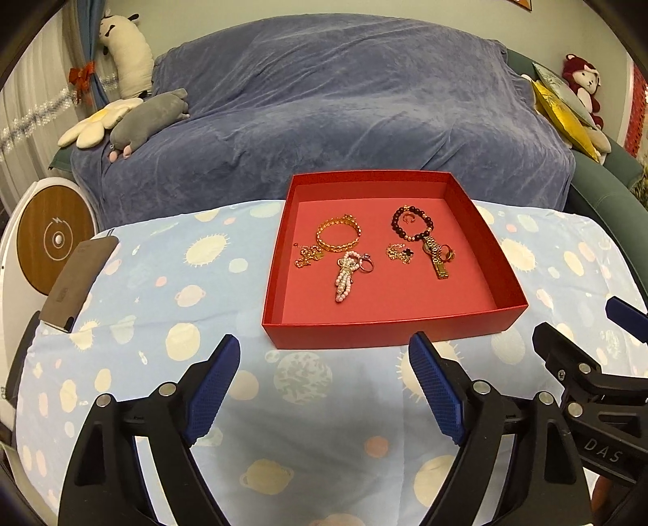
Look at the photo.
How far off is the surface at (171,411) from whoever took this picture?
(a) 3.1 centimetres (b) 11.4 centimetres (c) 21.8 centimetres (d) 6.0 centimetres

d

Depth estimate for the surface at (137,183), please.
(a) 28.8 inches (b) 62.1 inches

a

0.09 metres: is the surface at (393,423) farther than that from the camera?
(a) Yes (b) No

a

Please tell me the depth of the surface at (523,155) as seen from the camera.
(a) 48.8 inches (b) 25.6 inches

b

